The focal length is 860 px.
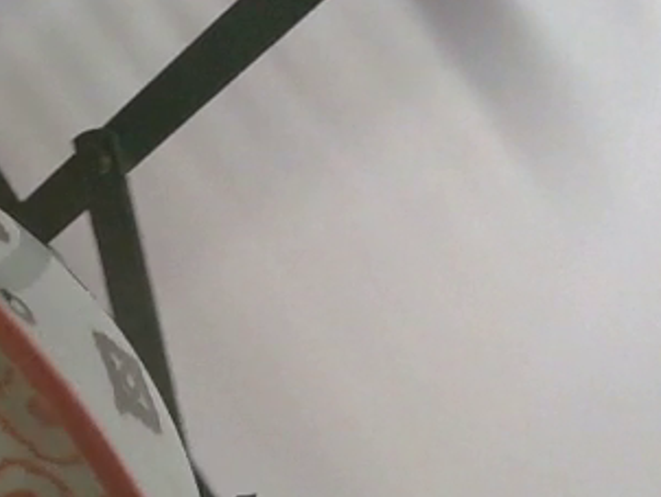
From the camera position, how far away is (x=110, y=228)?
19.1cm

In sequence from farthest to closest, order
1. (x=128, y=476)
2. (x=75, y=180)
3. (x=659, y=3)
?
1. (x=659, y=3)
2. (x=75, y=180)
3. (x=128, y=476)

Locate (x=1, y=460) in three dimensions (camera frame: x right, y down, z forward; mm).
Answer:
(-46, 30, 116)

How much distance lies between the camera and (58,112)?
0.274 m

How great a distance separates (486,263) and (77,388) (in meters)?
0.198

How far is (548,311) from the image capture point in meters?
0.261

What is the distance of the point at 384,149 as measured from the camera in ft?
0.851

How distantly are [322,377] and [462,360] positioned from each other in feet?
0.145

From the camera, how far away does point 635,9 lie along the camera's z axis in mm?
236

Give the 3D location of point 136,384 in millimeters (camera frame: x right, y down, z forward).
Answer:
(-21, 15, 94)

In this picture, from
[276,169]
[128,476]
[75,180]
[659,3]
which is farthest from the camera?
[276,169]

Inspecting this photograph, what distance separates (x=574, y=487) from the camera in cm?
27.4

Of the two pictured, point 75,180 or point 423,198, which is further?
point 423,198

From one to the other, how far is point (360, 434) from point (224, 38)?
0.151 metres

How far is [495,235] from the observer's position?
0.258 metres

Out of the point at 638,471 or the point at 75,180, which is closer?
the point at 75,180

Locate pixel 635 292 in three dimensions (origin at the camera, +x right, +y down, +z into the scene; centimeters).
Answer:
(8.3, 1.2, 25.4)

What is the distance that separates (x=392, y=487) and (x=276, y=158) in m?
0.113

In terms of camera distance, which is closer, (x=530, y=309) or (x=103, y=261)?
(x=103, y=261)

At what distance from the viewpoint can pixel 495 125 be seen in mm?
251

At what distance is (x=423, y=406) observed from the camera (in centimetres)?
27.7
